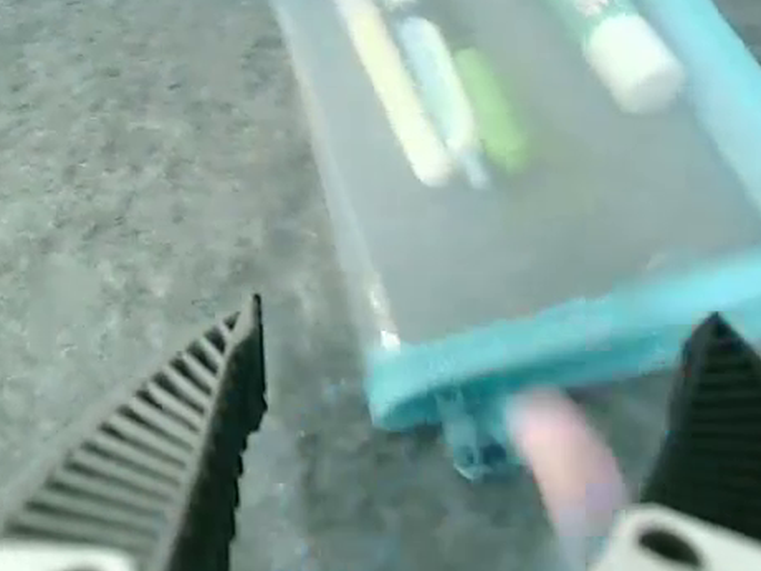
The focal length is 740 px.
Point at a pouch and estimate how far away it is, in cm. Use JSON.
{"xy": [563, 225], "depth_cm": 19.2}
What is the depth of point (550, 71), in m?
0.213
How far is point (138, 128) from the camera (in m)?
0.229
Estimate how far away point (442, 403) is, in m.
0.162
